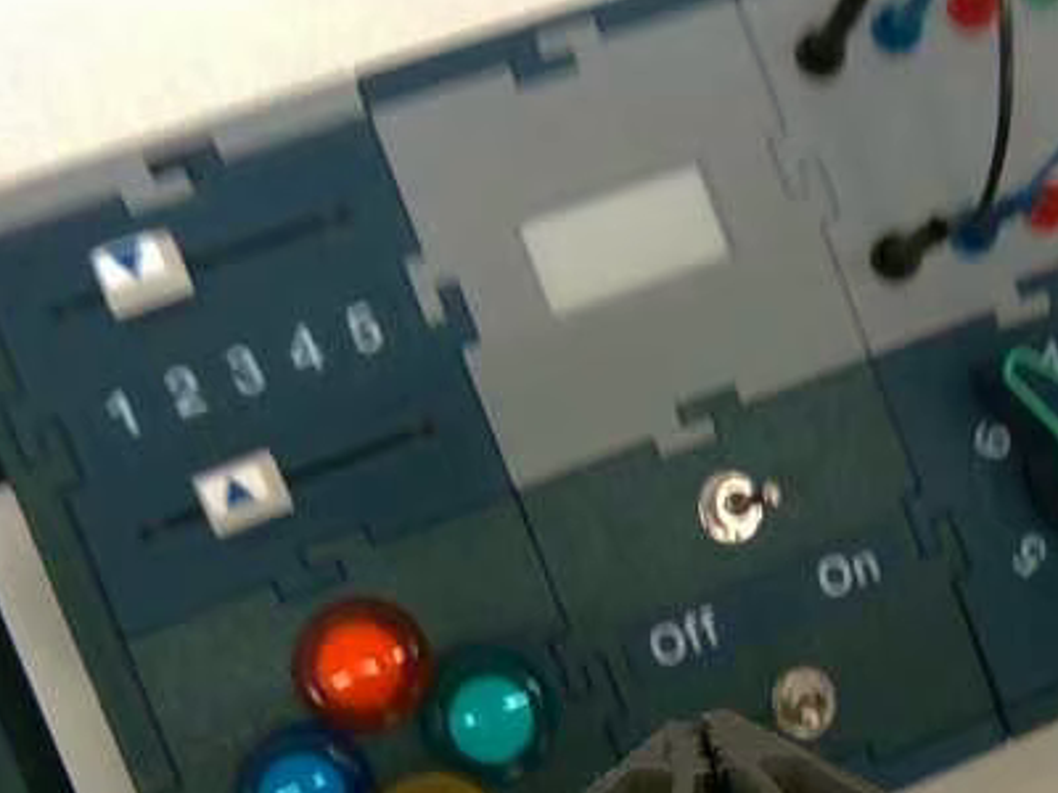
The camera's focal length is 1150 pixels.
### How far is the red button at x=361, y=654 from me, looking through this camera?
Approximately 27.1 cm

### How wide do my fingers need to spread to hold the red button at x=361, y=654?
Approximately 3.1 cm

